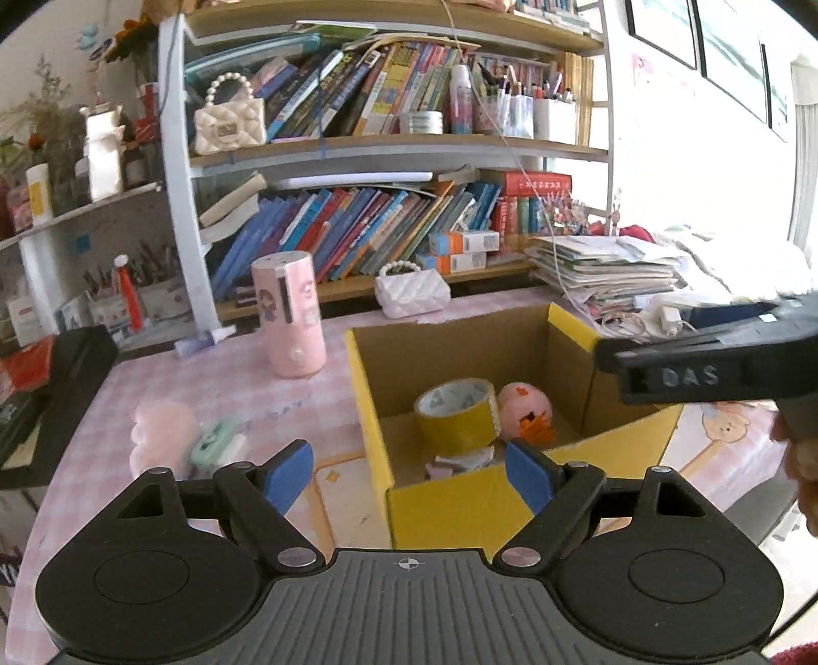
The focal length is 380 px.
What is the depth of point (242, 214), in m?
0.608
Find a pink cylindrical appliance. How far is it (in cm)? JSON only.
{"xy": [285, 275], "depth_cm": 44.7}
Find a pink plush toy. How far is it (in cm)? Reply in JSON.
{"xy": [166, 430], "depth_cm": 32.6}
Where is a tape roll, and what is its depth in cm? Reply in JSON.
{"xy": [458, 416], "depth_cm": 33.9}
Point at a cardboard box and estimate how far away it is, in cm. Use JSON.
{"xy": [541, 347], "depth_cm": 44.1}
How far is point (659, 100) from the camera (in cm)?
102.9
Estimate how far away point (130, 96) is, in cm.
47.6
